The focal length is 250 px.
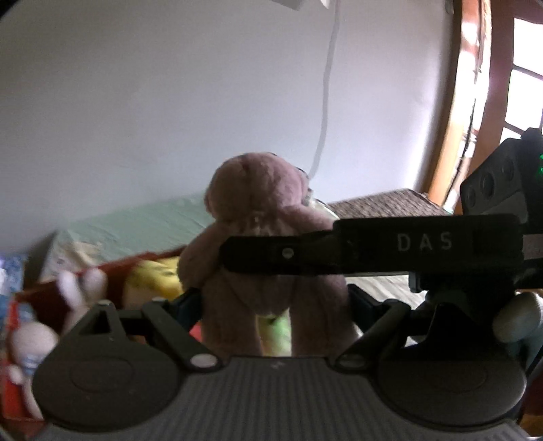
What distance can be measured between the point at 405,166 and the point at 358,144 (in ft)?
1.30

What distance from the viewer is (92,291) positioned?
0.24 m

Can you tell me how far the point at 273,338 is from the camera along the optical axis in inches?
12.03

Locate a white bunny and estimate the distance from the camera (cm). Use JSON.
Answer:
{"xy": [80, 288], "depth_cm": 22.9}

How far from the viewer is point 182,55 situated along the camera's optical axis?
486mm

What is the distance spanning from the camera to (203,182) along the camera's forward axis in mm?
703

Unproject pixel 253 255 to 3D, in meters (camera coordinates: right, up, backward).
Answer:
(-0.012, -0.013, -0.114)

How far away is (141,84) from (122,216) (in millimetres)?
350

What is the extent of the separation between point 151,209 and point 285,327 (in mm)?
514

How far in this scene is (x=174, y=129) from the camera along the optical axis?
58.4 centimetres

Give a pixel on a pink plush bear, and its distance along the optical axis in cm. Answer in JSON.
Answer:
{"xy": [261, 210], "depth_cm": 13.3}

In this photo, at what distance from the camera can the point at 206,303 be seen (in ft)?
0.40

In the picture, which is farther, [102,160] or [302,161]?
[302,161]

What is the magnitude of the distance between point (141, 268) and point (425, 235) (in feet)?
0.93

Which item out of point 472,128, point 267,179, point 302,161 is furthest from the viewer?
point 472,128

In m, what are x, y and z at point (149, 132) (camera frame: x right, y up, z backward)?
(-0.332, 0.238, -0.553)

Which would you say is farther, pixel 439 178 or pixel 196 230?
pixel 439 178

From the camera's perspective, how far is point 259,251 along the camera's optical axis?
0.11 m

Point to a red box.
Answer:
(48,299)

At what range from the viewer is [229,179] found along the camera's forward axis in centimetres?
13.7
